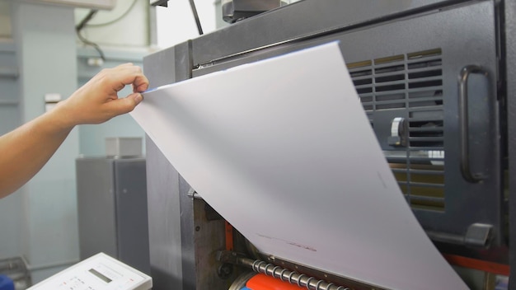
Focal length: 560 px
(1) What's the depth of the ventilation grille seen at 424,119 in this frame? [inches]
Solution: About 43.4 in.
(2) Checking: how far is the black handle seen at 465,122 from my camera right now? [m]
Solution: About 1.016 m.
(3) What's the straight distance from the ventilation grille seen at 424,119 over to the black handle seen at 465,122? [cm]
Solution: About 10.0 cm.
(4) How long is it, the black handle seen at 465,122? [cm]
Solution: About 20.9 cm.
